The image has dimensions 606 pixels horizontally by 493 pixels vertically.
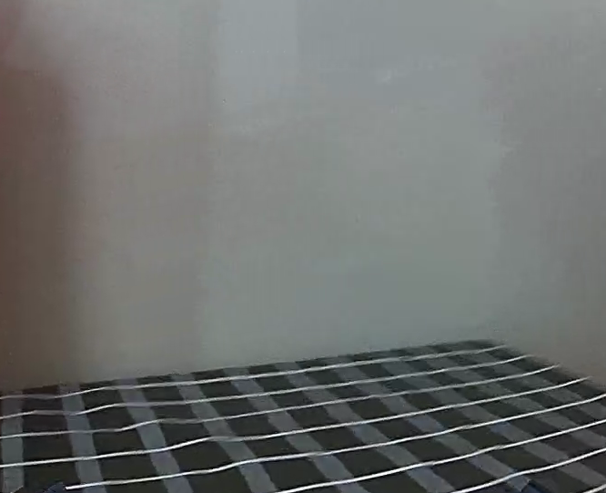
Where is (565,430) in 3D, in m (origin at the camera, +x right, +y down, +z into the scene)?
(0.185, 0.125, 0.439)

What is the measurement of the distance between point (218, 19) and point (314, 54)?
0.300 ft

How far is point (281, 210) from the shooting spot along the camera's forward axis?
0.591 m

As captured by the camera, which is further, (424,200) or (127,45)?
(424,200)

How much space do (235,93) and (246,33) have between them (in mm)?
54

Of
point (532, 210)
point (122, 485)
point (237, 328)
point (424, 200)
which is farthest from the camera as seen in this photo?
point (532, 210)

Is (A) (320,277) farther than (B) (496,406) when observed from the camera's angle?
Yes

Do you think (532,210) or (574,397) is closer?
(574,397)

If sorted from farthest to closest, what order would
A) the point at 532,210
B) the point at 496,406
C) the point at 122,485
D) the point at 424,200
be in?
1. the point at 532,210
2. the point at 424,200
3. the point at 496,406
4. the point at 122,485

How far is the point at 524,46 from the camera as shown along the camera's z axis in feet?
2.254

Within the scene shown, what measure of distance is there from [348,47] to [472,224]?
8.58 inches

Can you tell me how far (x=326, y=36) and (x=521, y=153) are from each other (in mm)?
251

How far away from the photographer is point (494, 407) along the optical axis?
19.25 inches

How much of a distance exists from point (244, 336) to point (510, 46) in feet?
1.345

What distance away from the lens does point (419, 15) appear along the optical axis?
2.067ft

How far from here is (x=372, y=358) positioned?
0.611 meters

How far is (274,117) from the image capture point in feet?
1.905

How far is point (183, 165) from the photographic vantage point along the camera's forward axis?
1.812 feet

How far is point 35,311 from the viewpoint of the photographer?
0.512 meters

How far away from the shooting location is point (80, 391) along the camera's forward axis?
1.609 ft

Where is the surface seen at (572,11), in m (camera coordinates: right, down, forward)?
(0.310, -0.278, 0.714)

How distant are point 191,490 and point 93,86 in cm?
32.9

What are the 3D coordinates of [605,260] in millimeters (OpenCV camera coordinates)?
(366, 10, 768)
